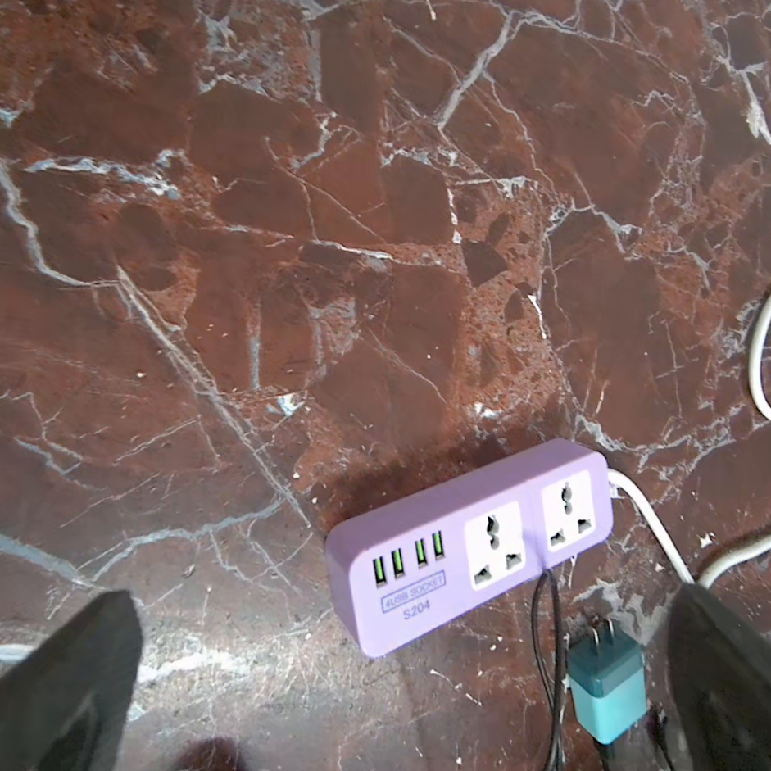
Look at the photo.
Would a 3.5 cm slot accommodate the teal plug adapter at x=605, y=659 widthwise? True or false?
False.
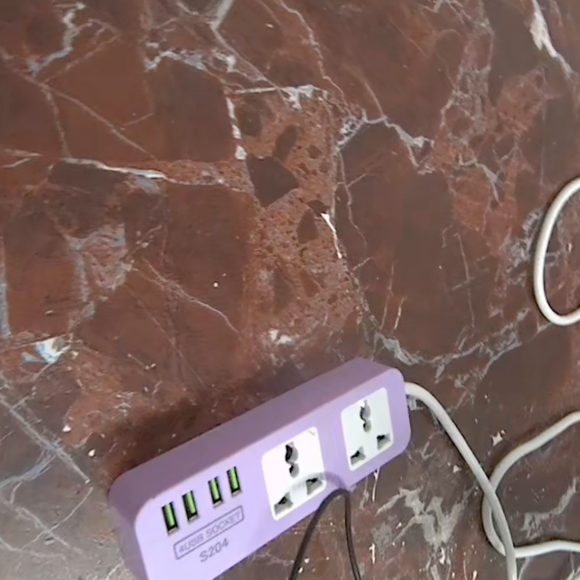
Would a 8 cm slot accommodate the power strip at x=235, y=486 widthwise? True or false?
True.
